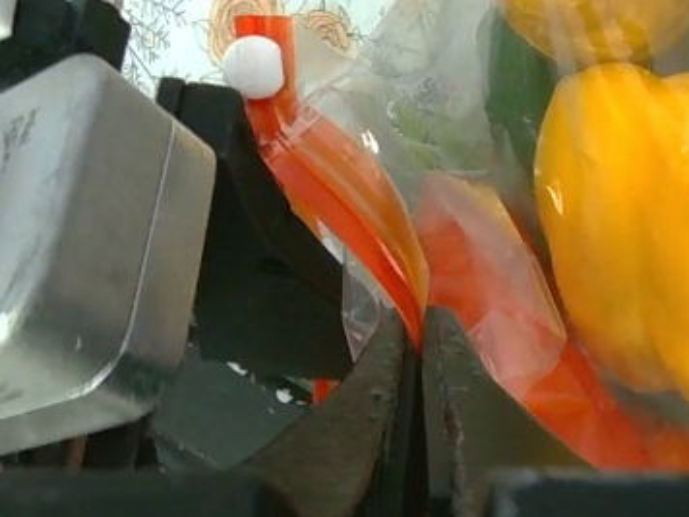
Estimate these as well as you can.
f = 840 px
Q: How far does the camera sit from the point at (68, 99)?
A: about 102 mm
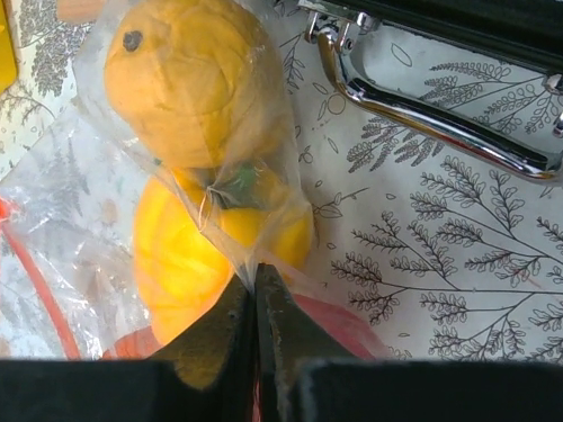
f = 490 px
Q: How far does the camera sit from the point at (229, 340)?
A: about 88 mm
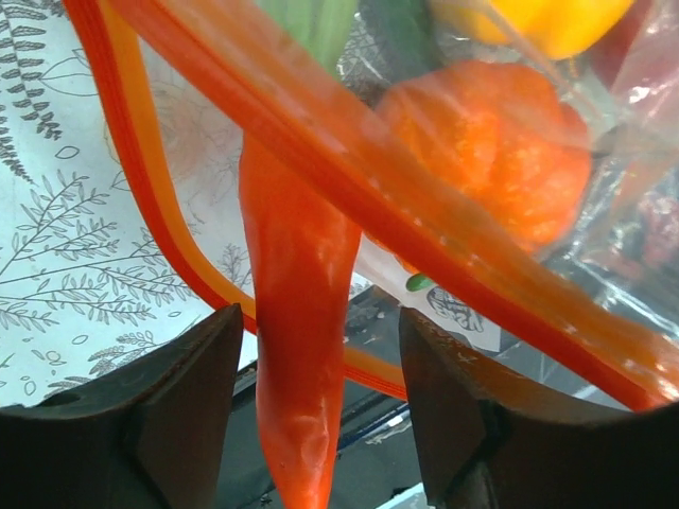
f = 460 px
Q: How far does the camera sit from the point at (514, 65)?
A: about 136 mm
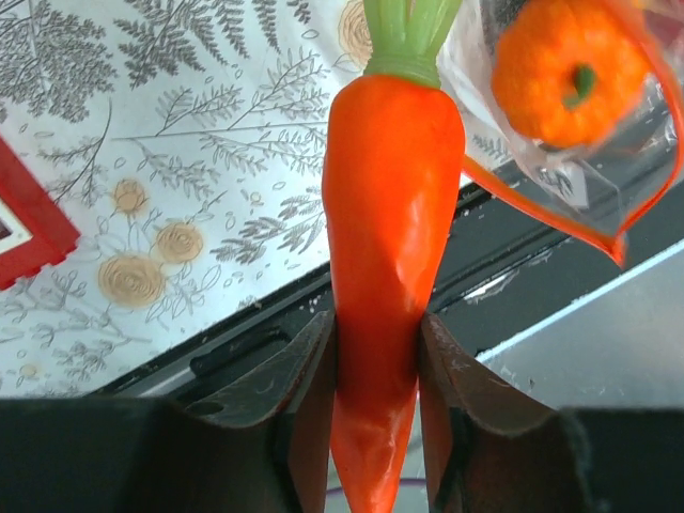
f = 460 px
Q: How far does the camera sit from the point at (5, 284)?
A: about 272 mm
